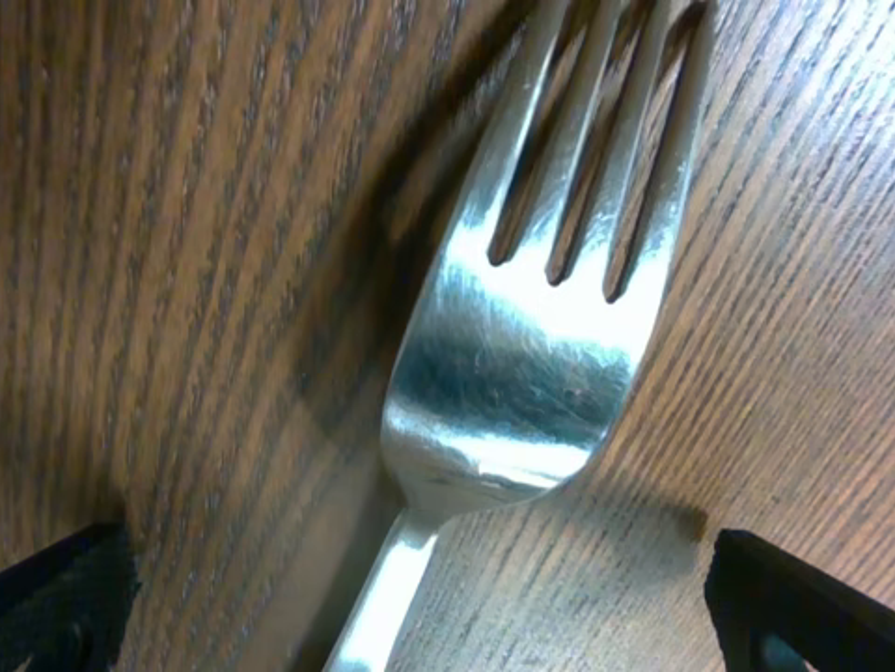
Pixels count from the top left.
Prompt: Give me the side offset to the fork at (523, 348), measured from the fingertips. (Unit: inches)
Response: right 0.5 inches

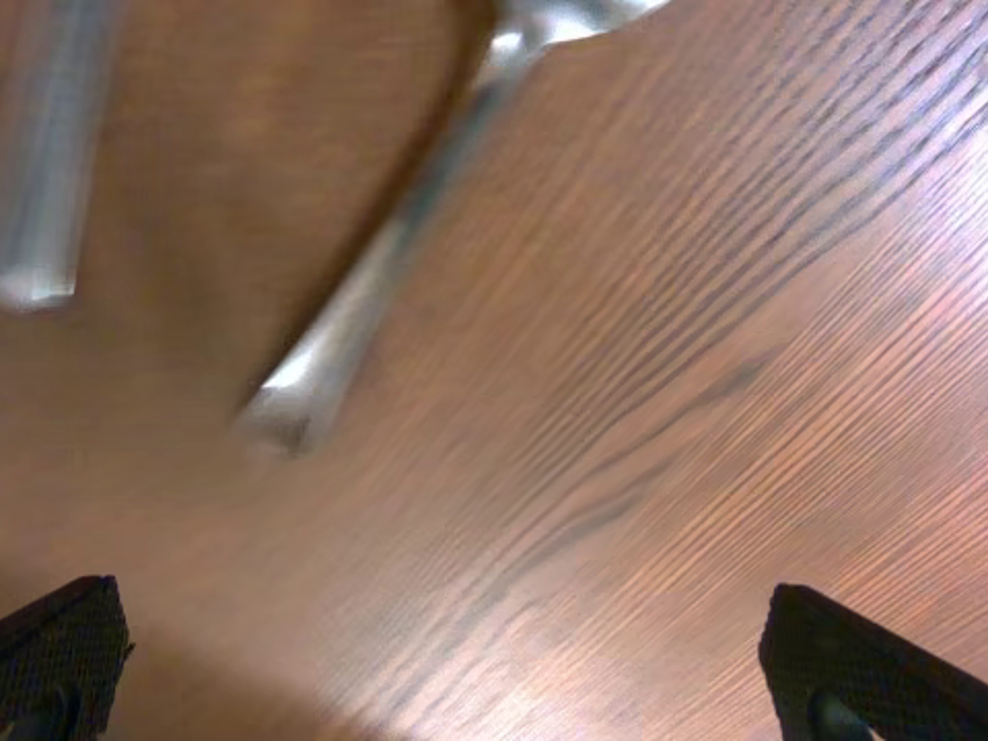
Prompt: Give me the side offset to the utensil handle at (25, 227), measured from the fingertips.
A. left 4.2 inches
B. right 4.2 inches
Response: A

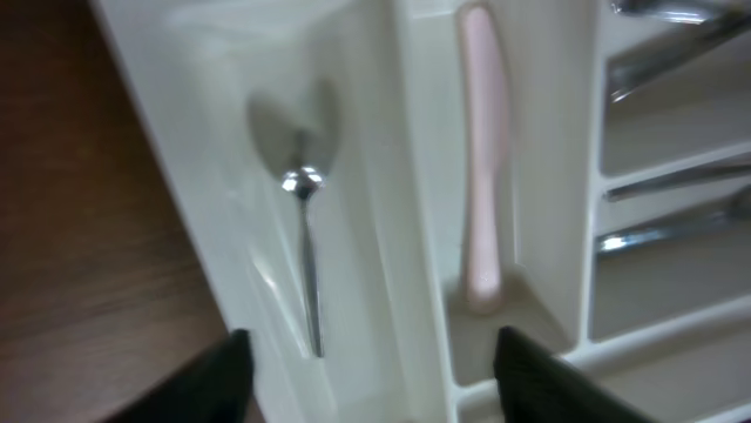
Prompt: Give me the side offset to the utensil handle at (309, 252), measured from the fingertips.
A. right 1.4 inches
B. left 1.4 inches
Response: B

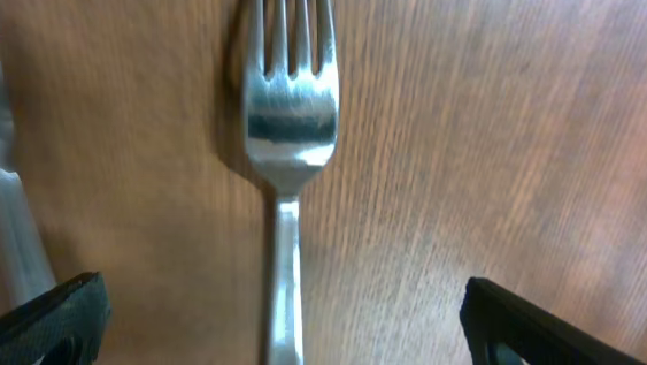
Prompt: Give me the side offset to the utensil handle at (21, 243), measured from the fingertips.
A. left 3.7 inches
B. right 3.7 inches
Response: A

